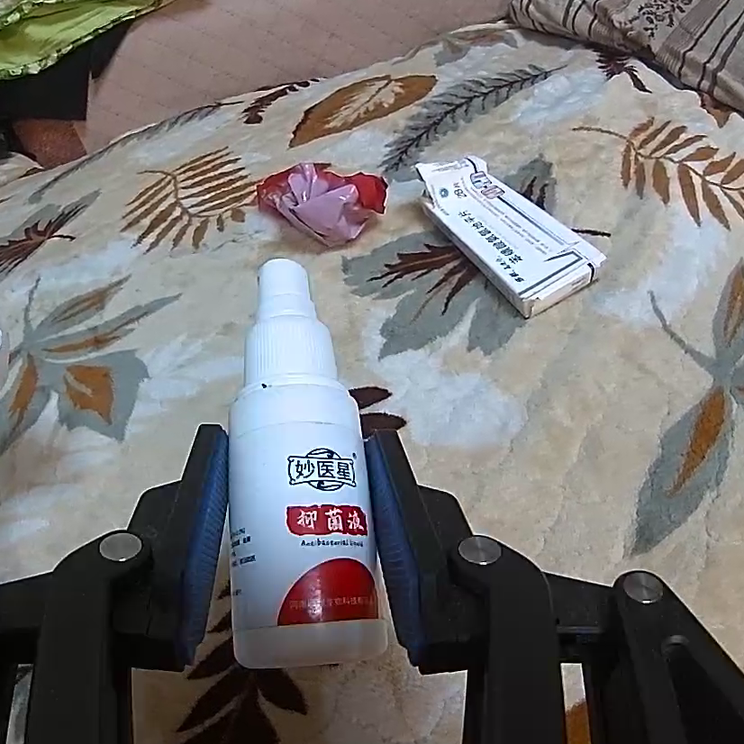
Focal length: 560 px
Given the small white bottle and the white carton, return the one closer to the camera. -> the small white bottle
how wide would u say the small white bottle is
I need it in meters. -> Just about 0.027 m.
